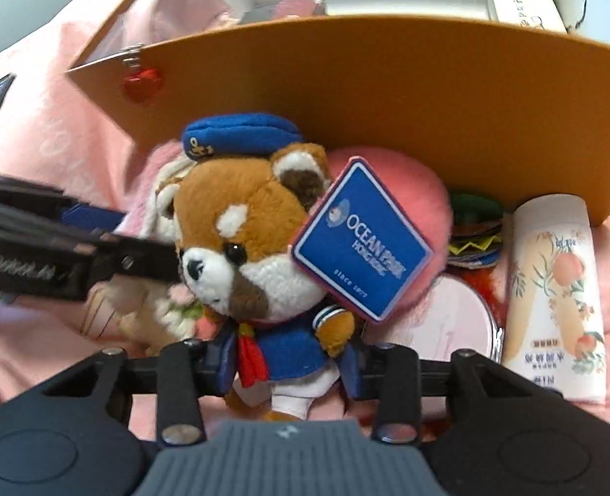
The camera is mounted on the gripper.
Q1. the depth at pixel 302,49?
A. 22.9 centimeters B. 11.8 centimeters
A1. B. 11.8 centimeters

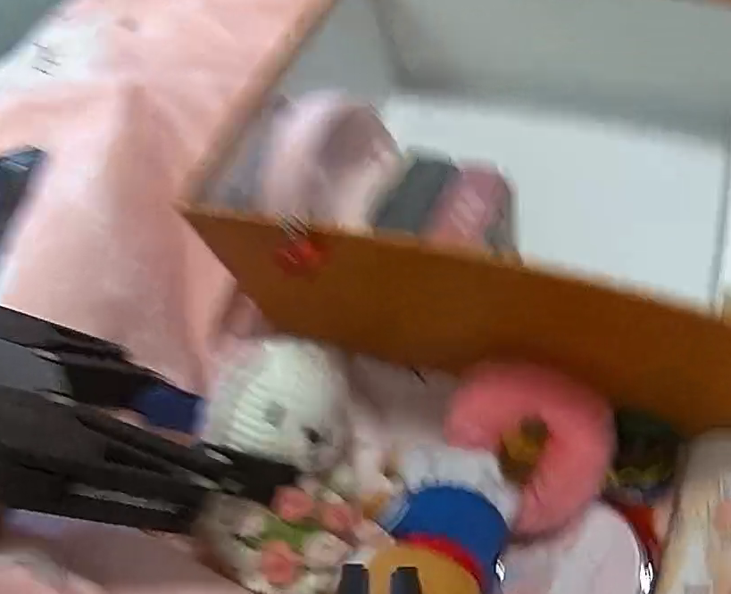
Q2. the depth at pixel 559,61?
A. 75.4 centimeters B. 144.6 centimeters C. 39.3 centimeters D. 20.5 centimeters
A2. C. 39.3 centimeters

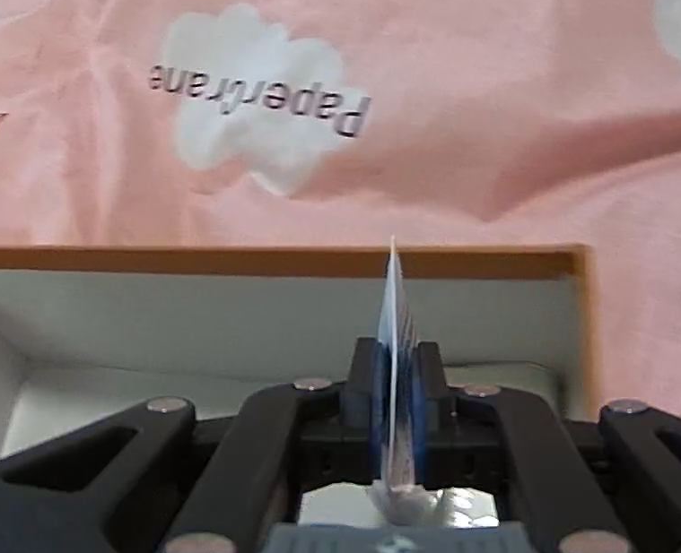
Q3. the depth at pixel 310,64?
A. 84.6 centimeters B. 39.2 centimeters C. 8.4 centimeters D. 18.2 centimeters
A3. B. 39.2 centimeters

